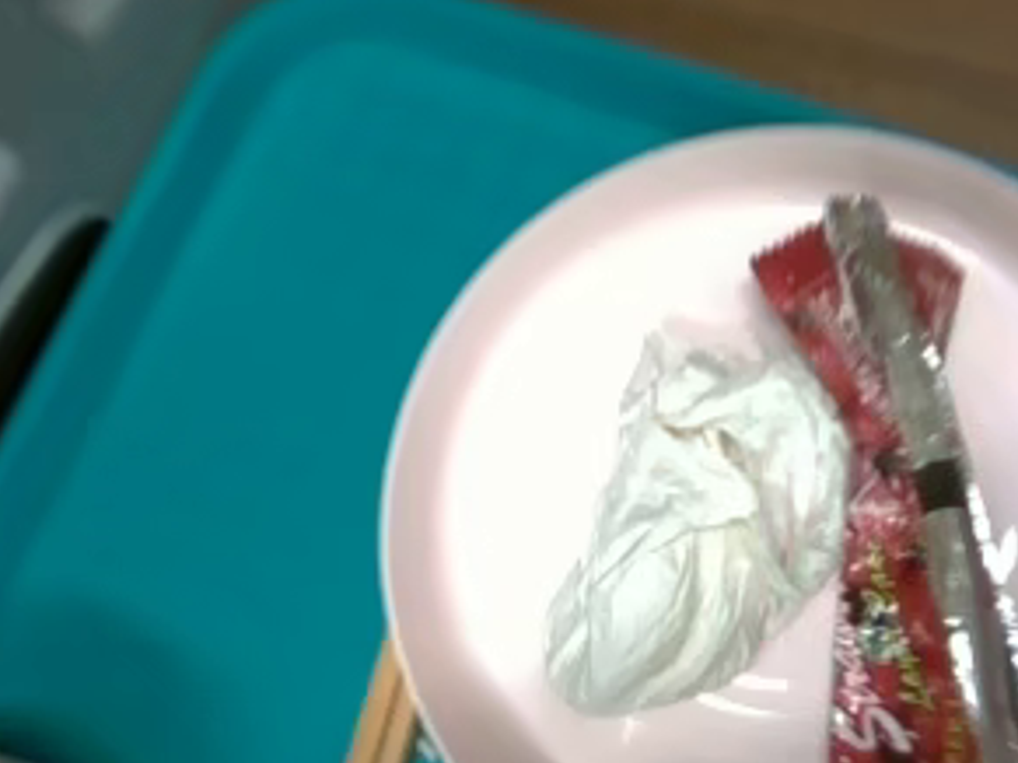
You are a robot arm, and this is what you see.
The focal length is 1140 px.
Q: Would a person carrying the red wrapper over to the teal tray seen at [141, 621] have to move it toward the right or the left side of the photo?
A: left
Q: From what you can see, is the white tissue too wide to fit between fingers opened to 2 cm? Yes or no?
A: yes
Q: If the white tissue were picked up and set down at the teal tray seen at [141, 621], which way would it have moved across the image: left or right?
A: left
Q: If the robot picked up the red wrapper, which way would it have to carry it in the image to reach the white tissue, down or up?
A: up
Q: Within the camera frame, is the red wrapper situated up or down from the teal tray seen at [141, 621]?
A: down
